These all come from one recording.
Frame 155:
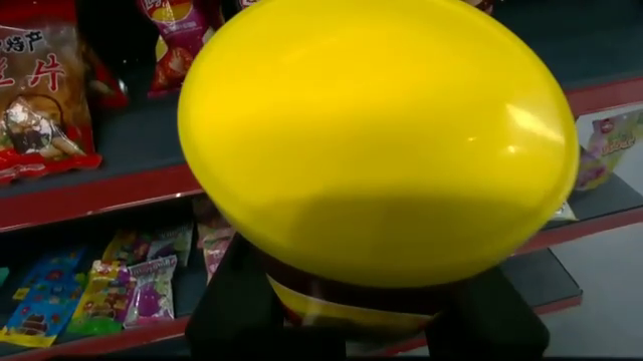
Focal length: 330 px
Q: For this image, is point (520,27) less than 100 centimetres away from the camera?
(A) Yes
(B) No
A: A
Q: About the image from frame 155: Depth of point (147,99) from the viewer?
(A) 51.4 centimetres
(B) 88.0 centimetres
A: A
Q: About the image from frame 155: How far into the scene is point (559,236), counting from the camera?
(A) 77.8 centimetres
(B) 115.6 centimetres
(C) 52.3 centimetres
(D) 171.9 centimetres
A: A
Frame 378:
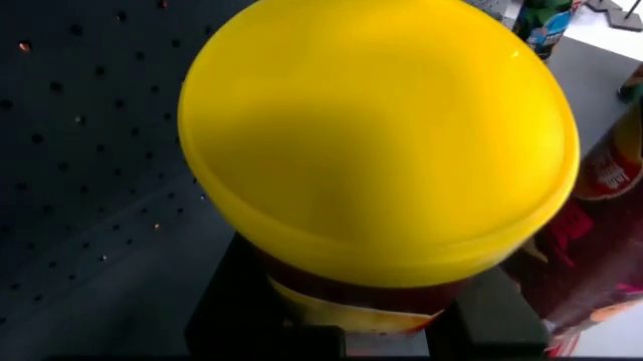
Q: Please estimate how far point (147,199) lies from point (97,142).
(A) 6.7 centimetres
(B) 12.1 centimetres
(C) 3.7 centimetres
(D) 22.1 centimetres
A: A
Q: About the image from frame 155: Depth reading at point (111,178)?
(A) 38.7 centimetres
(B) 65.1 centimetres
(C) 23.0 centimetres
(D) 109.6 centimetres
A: A
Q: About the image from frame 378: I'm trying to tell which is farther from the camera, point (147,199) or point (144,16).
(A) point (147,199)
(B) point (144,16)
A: A
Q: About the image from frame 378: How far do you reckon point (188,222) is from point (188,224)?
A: 0.2 centimetres.
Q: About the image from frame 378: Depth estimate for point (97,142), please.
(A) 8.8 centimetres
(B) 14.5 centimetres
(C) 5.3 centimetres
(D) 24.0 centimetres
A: D
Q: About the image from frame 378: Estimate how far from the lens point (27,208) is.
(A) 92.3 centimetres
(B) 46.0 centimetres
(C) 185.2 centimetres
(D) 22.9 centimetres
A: D
